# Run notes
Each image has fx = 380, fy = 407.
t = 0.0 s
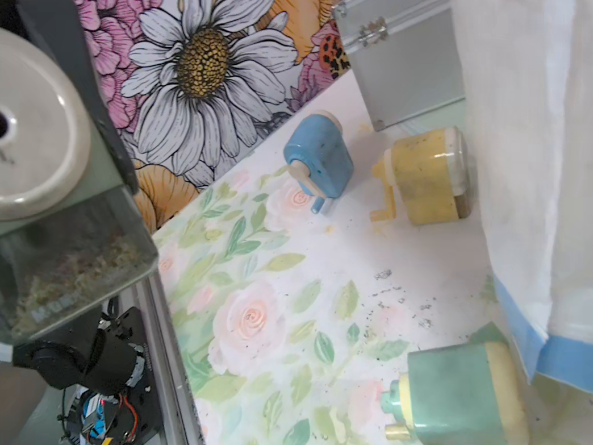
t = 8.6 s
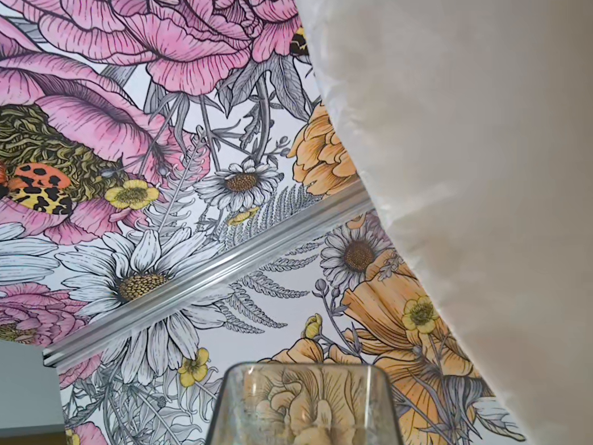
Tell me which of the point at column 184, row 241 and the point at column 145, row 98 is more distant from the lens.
The point at column 184, row 241
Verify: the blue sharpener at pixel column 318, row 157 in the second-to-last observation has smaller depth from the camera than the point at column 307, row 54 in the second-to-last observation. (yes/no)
Yes
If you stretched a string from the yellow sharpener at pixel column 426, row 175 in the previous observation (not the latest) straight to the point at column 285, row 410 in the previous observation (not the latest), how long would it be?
25.1 centimeters
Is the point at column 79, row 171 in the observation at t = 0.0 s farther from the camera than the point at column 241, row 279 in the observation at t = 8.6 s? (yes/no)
No
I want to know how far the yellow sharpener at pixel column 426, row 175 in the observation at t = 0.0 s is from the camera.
36.8 centimeters
